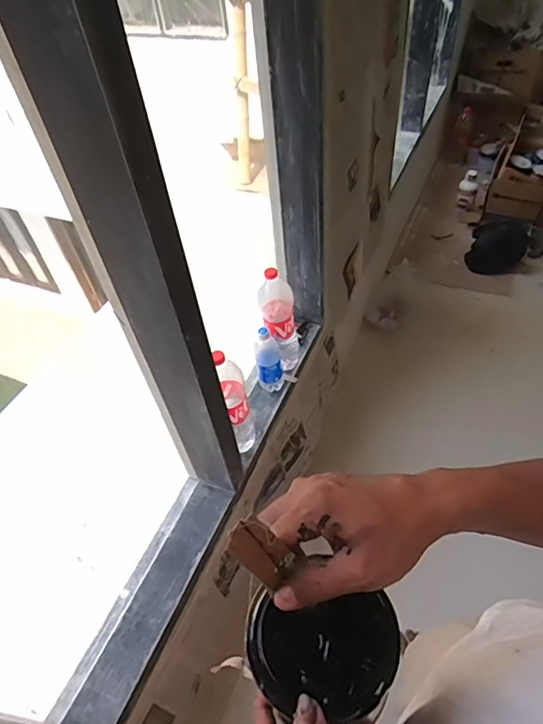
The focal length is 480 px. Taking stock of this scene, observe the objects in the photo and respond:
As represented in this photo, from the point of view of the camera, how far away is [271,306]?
1190 millimetres

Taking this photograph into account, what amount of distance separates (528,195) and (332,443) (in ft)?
4.532

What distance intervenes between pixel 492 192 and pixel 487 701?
219.9cm

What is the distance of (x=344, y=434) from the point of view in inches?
82.37

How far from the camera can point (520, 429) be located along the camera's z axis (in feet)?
6.733

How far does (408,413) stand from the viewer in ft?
6.862

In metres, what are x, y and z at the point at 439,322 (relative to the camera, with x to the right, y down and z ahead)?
(0.684, -0.162, 1.951)

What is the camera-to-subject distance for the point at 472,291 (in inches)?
78.10

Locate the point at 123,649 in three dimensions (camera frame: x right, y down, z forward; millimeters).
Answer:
(-278, 539, 903)

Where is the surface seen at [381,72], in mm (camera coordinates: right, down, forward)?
(288, -753, 1251)

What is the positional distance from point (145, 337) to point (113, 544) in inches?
39.92

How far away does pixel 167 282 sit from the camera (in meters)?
0.647

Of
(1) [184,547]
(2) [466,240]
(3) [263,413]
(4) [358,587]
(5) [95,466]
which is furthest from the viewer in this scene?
(2) [466,240]

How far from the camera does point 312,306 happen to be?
1.368 metres

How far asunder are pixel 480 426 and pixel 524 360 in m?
0.330

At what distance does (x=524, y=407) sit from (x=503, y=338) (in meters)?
0.318

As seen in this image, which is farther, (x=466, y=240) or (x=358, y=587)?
(x=466, y=240)

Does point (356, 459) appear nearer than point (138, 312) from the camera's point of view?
No

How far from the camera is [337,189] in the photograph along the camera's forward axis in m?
1.318

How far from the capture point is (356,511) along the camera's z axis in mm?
309

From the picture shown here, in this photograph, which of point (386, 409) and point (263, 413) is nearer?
point (263, 413)

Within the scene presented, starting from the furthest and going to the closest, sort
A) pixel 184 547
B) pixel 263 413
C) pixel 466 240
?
1. pixel 466 240
2. pixel 263 413
3. pixel 184 547

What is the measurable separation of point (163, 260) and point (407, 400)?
164.7cm
